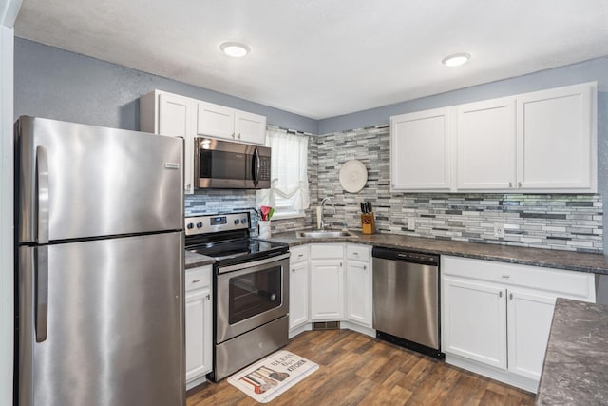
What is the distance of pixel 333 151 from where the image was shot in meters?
4.03

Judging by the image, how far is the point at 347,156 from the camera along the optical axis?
12.8 feet

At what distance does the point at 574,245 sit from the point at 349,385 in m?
2.03

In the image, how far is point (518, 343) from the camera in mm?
2234

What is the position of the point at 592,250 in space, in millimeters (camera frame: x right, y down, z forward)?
(2170, 357, 2389)

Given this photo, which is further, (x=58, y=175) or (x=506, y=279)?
(x=506, y=279)

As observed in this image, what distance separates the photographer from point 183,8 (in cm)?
171

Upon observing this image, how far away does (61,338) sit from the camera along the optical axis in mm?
1473

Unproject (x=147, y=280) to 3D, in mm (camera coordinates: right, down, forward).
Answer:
(-866, 427, 1760)

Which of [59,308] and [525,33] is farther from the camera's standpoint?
[525,33]

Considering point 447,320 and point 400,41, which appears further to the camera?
point 447,320

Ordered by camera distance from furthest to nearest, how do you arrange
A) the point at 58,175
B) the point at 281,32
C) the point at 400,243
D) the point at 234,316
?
the point at 400,243 > the point at 234,316 > the point at 281,32 > the point at 58,175

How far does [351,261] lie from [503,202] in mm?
1444

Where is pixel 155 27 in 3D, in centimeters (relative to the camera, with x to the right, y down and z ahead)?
(-88, -105, 189)

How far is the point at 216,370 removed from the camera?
7.54 feet

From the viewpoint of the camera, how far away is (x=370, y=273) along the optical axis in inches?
119

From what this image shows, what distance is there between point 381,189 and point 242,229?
1.61m

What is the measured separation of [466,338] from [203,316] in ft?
6.56

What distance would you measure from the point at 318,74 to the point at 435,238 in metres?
1.93

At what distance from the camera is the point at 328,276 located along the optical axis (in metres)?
3.17

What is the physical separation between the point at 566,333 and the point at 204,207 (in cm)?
260

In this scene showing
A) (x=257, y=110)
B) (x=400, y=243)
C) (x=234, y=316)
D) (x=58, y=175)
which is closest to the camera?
(x=58, y=175)

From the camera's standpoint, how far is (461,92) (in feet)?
9.86
